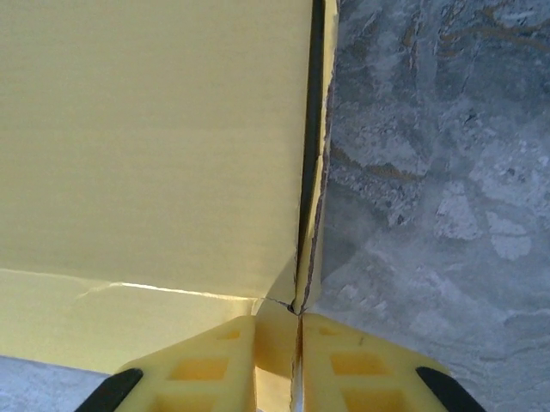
Q: What's the distance from my viewpoint to the surface at (210, 350), in cm? Just the number.
A: 7.2
Q: What's the distance to the surface at (152, 342) from the camera position, in cm? Just the number.
A: 11.3
Q: How far does the camera sit from the surface at (91, 56), in cm? Just the number.
A: 11.9
Q: I want to know how far the surface at (176, 101) is from the surface at (339, 54). (Unit: cm) Just the number.
A: 6.3
Q: Is the surface at (176, 101) nearer than 20 centimetres to the camera or not?
A: Yes
Q: Compute the depth of the surface at (479, 42) in camera coordinates. (Unit: cm) Just the number.
A: 11.6
Q: Say the depth of the surface at (520, 203). (Unit: cm) Just the number.
A: 10.9
